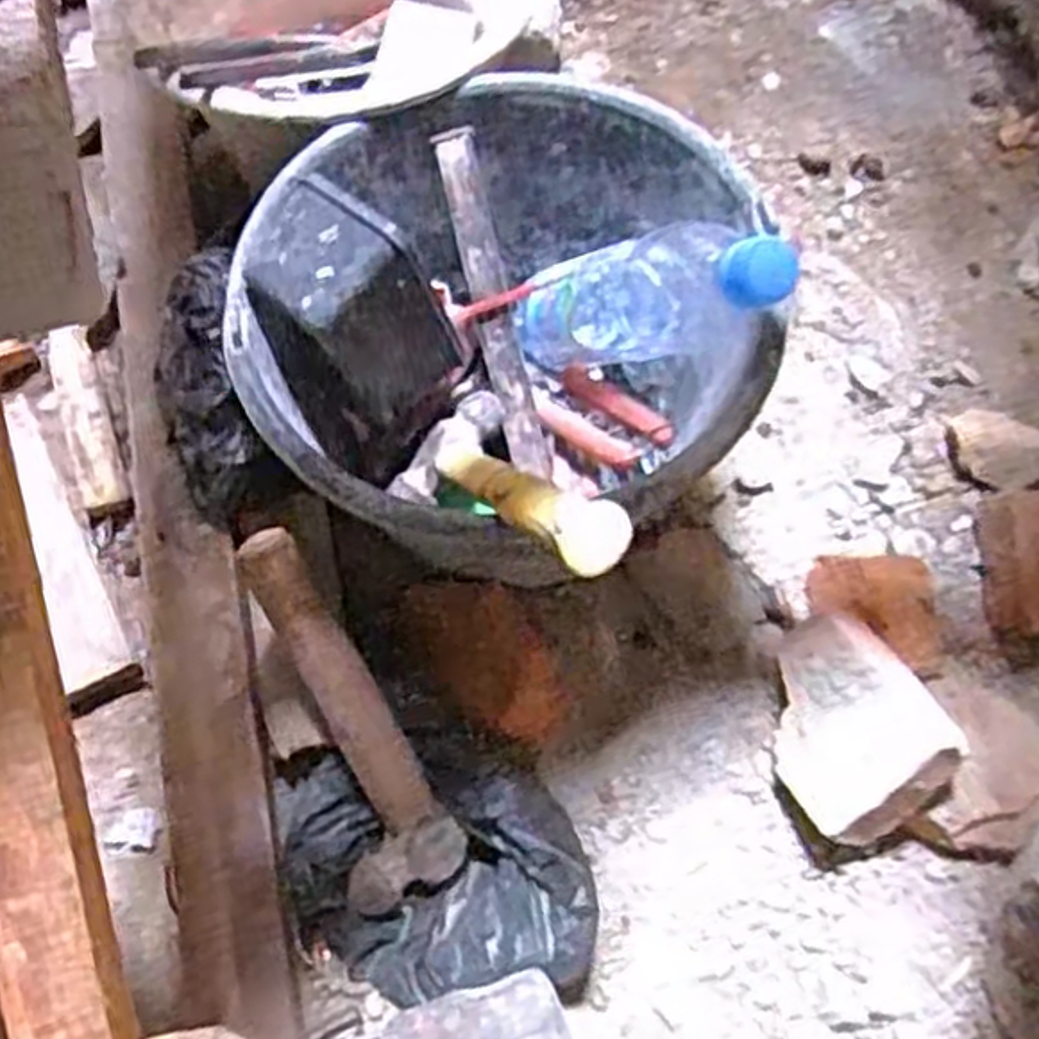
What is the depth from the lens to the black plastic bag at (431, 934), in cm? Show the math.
Edge pixels: (280, 868), (591, 868)
True span across the view ≈ 17.4 cm
Apparent span = 591 − 280 = 311 px
Focal length ≈ 1130 px
Depth = focal length × true span ÷ apparent span = 1130 × 17.4 ÷ 311 = 63.2 cm
